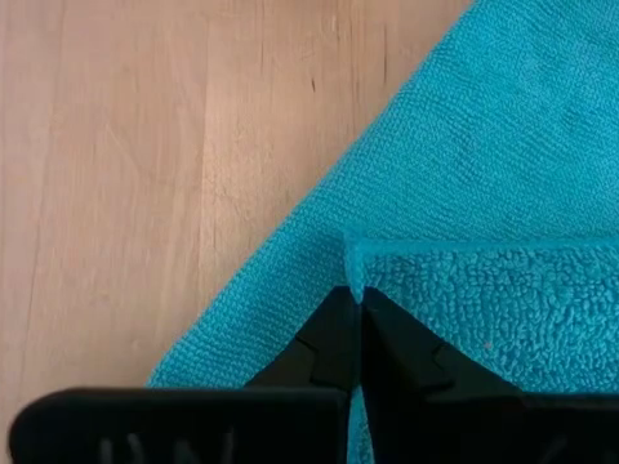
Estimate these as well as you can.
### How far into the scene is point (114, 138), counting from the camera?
12.9cm

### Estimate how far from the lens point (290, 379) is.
6.1cm

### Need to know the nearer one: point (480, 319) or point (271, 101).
Point (480, 319)

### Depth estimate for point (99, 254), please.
12.2cm

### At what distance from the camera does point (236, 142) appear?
13.0cm

